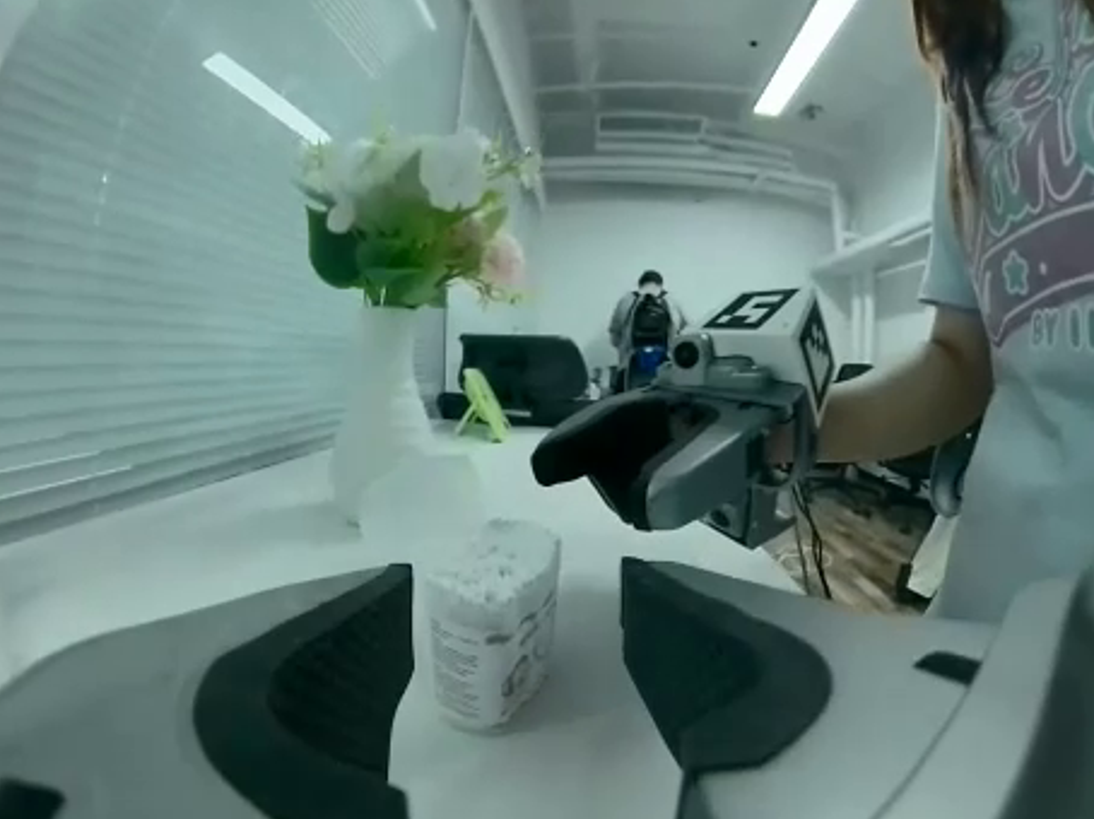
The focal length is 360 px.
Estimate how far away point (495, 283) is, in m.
0.322
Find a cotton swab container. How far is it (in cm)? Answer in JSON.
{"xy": [497, 675], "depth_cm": 12.0}
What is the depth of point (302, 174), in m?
0.234
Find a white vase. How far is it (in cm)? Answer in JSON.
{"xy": [386, 425], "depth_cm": 32.4}
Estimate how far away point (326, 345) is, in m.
0.626
